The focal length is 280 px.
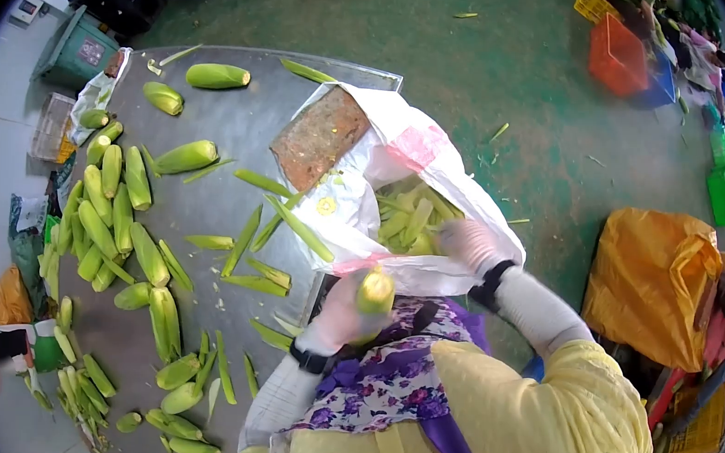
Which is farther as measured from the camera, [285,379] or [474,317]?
[474,317]

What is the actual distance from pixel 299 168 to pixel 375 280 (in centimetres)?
29.1

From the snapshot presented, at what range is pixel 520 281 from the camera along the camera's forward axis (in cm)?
41.1

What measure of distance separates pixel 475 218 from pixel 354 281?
1.002ft

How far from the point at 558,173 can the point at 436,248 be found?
973 millimetres

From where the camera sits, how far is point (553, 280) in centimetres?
120.7

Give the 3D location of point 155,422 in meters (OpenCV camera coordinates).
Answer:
(-0.649, 0.590, 0.534)

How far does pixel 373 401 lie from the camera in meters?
0.241

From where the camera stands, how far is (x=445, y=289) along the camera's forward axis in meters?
0.626

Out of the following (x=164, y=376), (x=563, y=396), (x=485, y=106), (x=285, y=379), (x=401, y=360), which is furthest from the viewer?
(x=485, y=106)

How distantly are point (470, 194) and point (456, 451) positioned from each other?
0.459m

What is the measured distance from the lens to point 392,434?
0.654 feet

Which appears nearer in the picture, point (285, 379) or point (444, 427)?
point (444, 427)

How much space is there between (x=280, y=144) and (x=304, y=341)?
0.383 meters

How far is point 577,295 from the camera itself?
1.179m

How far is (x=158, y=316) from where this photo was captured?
54.7cm

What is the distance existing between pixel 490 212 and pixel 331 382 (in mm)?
436

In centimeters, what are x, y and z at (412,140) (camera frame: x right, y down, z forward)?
(9.7, -17.0, 53.2)

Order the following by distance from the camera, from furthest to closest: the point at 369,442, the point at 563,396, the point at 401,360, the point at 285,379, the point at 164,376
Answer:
the point at 164,376, the point at 285,379, the point at 401,360, the point at 369,442, the point at 563,396

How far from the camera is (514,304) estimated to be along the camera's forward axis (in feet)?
1.335

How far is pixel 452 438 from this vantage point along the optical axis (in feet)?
0.565

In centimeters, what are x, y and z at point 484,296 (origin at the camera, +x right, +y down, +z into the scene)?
(22.7, 12.8, 48.0)
